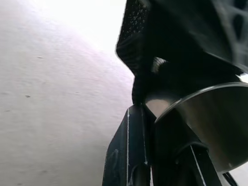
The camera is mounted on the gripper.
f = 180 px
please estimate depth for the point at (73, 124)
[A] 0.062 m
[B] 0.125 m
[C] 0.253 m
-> [B]
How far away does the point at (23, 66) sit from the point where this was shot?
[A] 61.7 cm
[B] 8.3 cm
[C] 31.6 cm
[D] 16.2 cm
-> [D]
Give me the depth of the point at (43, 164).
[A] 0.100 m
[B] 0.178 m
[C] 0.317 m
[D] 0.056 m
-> [A]
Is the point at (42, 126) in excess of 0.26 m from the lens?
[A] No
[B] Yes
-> [A]
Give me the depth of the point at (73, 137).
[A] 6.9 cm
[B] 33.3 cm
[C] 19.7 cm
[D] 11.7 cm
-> [D]
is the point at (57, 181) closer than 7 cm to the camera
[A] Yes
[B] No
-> [B]
